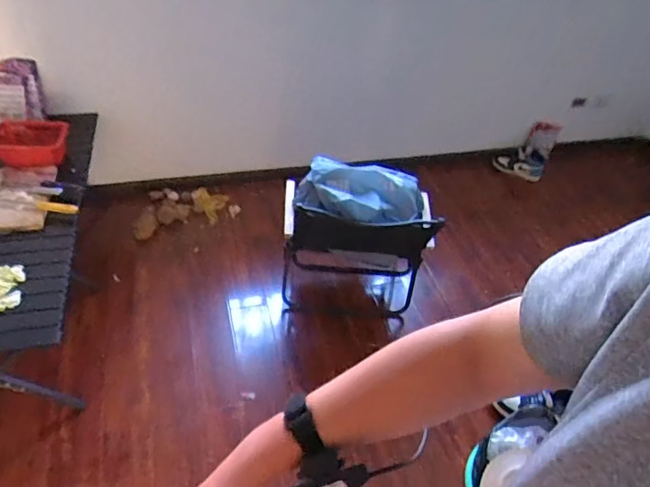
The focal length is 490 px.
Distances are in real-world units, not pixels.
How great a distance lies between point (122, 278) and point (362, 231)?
1.02 meters

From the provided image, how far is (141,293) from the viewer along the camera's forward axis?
1.97 meters

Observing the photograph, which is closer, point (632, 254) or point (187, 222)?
point (632, 254)

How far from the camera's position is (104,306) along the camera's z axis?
1856mm

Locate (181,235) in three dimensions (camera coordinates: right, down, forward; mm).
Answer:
(-637, -34, 2150)

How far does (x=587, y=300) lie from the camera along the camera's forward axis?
13.28 inches

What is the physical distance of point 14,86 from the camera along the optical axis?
187.0 cm

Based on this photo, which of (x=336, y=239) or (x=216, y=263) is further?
(x=216, y=263)

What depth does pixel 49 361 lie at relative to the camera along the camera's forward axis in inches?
62.31

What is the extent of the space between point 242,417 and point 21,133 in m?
1.28

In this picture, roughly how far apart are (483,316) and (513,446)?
930 mm

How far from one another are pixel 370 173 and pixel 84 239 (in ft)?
3.82

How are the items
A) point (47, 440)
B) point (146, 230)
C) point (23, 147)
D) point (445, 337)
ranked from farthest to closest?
point (146, 230) > point (23, 147) > point (47, 440) > point (445, 337)

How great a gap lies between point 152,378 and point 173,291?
430 millimetres

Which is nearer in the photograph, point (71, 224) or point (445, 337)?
point (445, 337)

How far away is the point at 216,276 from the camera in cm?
209.5

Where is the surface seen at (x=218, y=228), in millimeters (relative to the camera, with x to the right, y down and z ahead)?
(-487, -69, 2219)

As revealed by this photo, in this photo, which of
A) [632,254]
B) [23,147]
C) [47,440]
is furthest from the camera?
[23,147]

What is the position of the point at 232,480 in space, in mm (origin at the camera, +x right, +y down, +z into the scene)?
(-85, 218, 446)

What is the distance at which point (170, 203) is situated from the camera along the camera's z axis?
2.21 metres

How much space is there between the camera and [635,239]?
13.07 inches

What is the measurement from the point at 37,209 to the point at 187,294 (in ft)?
2.20

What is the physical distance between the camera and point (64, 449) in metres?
1.46
